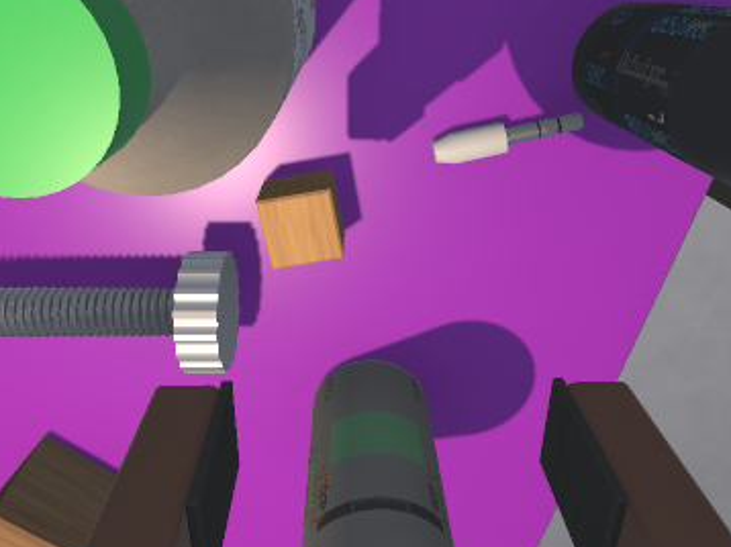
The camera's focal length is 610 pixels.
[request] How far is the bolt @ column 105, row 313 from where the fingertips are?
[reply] approx. 5.9in
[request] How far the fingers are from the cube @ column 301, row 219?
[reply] approx. 4.4in
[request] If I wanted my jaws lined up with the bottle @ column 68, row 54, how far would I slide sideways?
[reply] left by 1.7in
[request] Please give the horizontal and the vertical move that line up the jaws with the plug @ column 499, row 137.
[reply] right by 1.9in and up by 1.1in
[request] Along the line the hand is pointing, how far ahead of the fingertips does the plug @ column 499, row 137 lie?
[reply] approx. 4.9in
